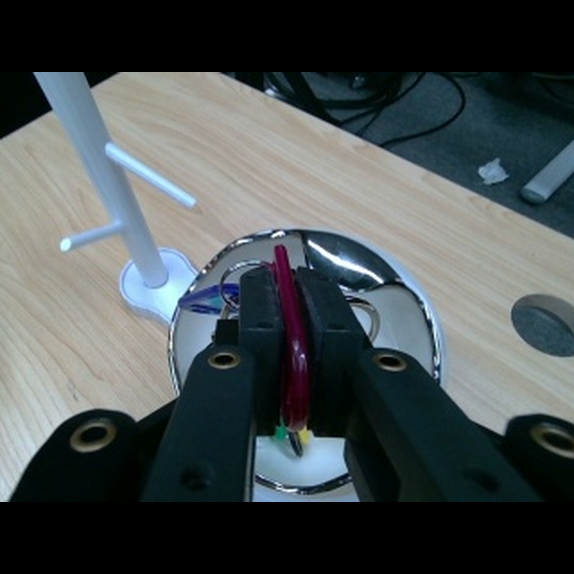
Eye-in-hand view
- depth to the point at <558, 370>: 271 millimeters
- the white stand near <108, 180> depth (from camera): 208 millimeters
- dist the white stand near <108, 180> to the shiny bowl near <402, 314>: 169 millimeters
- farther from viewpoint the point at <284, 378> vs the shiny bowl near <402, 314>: the shiny bowl near <402, 314>
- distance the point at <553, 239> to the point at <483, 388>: 148 millimeters
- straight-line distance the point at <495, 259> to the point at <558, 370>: 92 millimeters
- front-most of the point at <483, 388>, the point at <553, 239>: the point at <483, 388>
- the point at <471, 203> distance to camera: 351 millimeters
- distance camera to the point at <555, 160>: 1258 millimeters
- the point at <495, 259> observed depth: 320 millimeters
